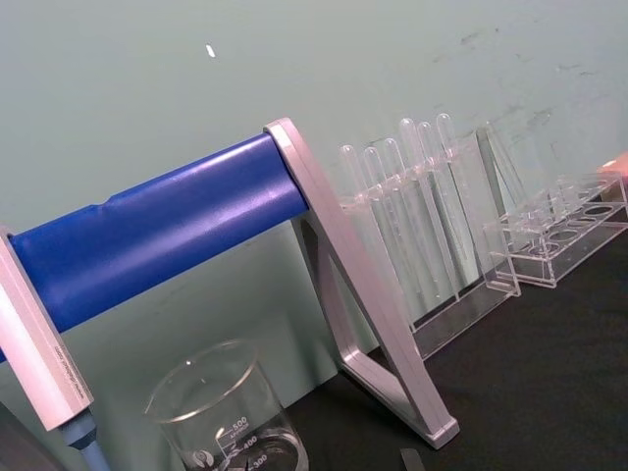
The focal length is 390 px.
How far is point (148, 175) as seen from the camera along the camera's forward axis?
15.51 inches

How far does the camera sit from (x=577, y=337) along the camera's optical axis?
0.37 m

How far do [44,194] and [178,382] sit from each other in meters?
0.22

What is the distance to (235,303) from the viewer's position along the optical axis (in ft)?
1.35

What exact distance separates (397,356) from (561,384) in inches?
6.14

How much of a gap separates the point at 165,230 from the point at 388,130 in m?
0.33

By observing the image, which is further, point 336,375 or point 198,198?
point 336,375

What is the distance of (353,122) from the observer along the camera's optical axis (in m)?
0.47

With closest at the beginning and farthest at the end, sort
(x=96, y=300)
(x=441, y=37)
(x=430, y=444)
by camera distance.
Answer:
(x=96, y=300) < (x=430, y=444) < (x=441, y=37)

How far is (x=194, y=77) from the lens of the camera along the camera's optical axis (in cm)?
40.2

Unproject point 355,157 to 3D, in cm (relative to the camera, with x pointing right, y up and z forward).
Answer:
(4.8, 8.7, 46.5)

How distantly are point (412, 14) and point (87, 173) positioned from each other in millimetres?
425

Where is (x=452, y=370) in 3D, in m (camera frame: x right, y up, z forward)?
(0.139, -0.143, 0.389)

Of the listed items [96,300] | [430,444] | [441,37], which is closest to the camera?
[96,300]

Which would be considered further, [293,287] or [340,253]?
[293,287]

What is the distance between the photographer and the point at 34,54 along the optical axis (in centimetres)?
34.9

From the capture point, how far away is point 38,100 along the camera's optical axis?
1.160ft

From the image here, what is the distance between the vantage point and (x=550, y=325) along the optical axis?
397 millimetres

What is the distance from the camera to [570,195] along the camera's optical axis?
1.953 feet

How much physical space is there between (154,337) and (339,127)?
310mm

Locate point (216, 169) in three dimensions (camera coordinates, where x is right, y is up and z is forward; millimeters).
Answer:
(-69, 42, 270)

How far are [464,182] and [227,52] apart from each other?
0.33m

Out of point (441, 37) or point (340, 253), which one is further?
point (441, 37)
